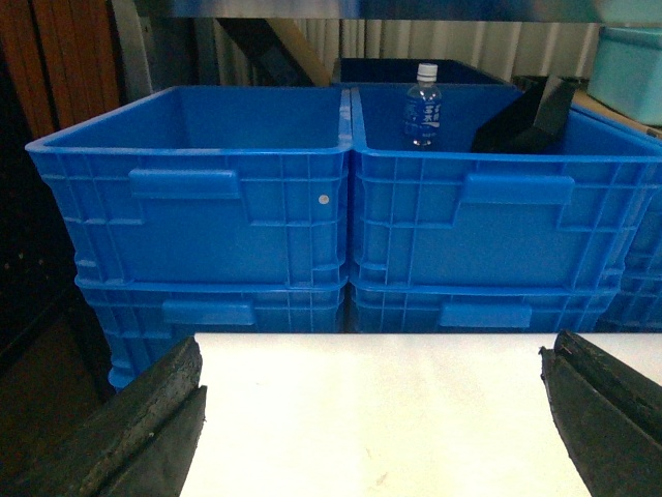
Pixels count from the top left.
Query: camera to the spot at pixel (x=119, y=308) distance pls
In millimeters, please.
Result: 483 millimeters
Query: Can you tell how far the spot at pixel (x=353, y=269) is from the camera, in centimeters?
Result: 48.3 centimeters
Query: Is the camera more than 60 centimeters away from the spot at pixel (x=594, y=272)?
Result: No
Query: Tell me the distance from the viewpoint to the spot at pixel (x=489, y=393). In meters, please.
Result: 0.409 meters
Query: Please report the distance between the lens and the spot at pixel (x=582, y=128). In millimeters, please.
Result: 555 millimeters
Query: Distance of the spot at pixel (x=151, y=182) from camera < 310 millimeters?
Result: No
